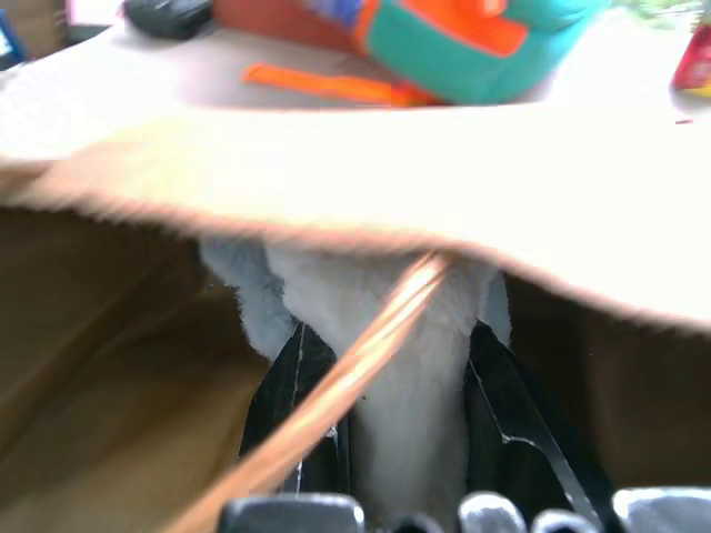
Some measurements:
1. Depth comparison between pixel (263,347) and pixel (318,358): which is farther?
pixel (263,347)
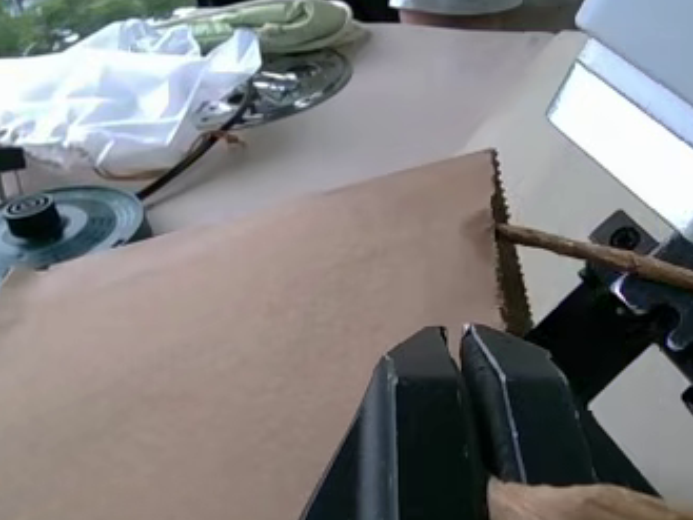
2. Depth comparison between pixel (283,291) and pixel (213,102): which is farther?
pixel (213,102)
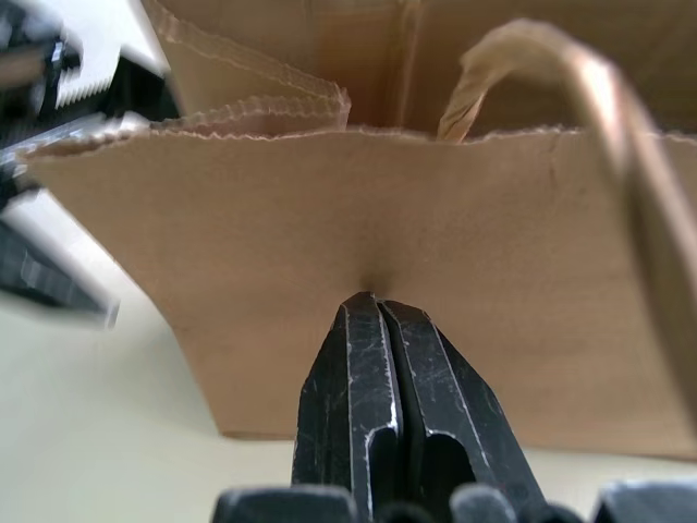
3. Depth comparison between pixel (135,180) and pixel (224,331): which is farther?
pixel (224,331)
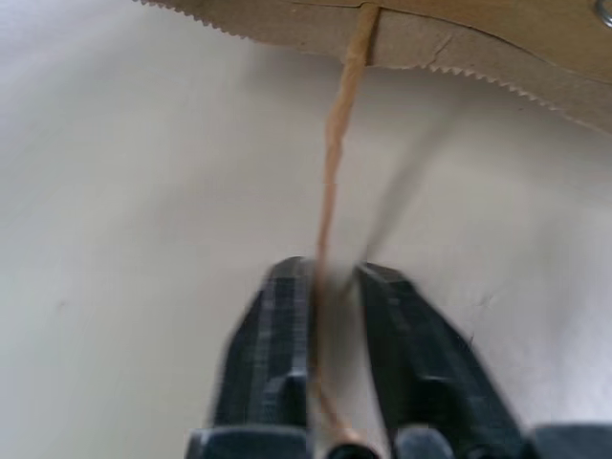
4. Depth comparison between pixel (553,325) and pixel (390,325): which is farther?
pixel (553,325)
